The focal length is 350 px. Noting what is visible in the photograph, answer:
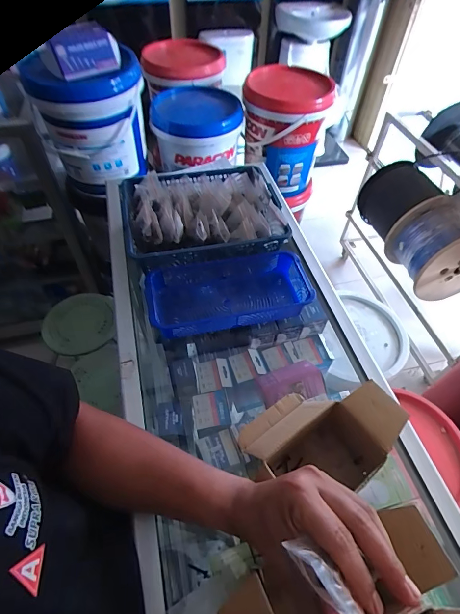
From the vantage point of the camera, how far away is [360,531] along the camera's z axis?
0.868ft

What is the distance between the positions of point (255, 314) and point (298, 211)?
969 millimetres

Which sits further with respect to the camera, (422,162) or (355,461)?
(422,162)

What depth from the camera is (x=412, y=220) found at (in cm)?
135.8

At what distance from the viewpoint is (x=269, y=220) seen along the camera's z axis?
666mm

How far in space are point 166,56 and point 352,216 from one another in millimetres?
1290

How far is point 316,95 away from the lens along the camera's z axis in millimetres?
1155

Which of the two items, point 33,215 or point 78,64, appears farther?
point 33,215

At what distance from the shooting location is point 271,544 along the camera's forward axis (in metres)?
0.296

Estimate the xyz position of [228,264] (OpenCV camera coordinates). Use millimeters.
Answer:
(-2, -77, 624)

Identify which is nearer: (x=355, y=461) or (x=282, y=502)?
(x=282, y=502)

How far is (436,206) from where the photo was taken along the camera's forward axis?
132.1 cm

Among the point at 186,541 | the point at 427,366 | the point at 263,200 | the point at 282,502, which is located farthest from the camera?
the point at 427,366

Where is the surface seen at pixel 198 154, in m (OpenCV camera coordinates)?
(-0.097, -0.474, 1.085)

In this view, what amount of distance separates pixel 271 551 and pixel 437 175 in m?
2.148

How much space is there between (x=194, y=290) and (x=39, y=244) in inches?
47.25

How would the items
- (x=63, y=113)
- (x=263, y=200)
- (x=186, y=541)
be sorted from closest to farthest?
(x=186, y=541), (x=263, y=200), (x=63, y=113)

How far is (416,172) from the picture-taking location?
4.864 feet

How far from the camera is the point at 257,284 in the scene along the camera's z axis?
67.0 centimetres

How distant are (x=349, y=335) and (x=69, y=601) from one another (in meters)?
0.584

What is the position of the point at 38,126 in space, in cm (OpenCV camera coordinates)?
(-60.7, -57.1, 110.5)

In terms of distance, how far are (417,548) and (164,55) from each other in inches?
54.00

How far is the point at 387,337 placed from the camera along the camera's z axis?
3.286 ft
